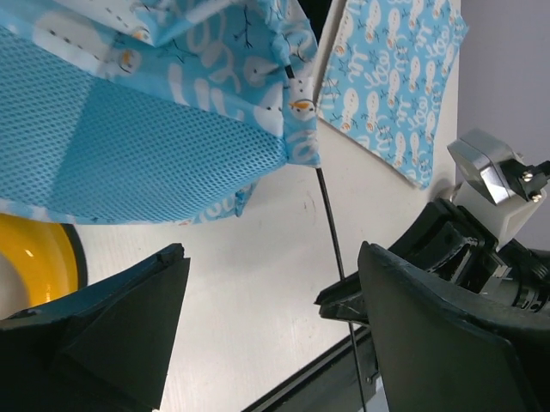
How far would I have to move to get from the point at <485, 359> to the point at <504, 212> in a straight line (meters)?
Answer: 0.199
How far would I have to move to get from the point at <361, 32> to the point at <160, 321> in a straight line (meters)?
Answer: 0.489
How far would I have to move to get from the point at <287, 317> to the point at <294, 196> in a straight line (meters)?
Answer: 0.165
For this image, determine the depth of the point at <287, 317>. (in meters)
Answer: 0.459
